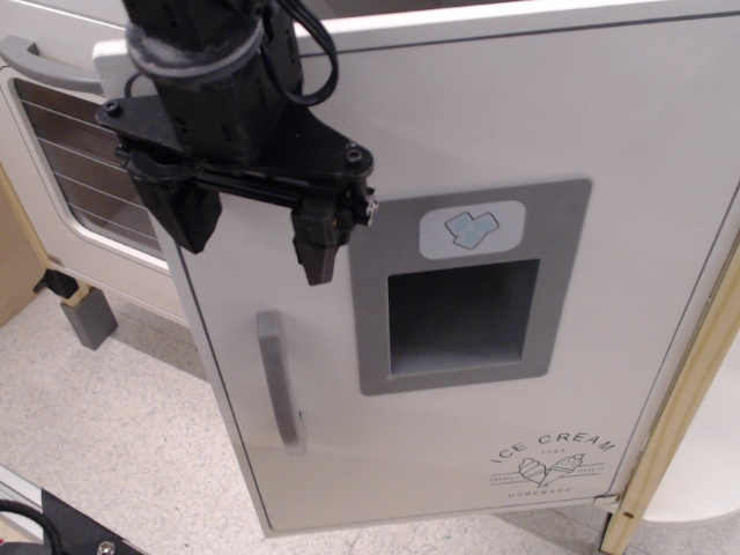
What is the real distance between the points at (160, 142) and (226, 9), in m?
0.07
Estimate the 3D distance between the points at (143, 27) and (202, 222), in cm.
10.7
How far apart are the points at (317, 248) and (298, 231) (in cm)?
1.0
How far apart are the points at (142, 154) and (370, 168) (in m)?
0.09
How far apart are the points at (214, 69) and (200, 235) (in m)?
0.11
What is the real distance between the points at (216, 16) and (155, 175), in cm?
8.5
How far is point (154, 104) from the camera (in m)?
0.25
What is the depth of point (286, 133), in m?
0.24
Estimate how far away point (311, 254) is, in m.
0.26
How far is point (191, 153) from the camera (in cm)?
23.7
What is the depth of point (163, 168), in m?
0.26
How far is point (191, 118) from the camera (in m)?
0.22
